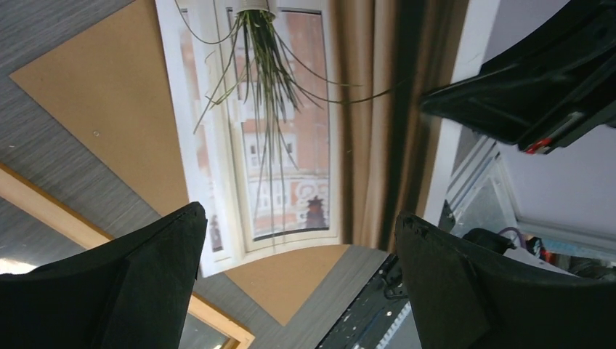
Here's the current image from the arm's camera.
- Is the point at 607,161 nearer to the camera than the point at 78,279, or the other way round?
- Pretty sure it's the point at 78,279.
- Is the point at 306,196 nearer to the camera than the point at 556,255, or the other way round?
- Pretty sure it's the point at 306,196.
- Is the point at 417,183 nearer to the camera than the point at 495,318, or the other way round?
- Pretty sure it's the point at 495,318.
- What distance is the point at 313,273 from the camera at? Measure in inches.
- Looks like 17.9 in.
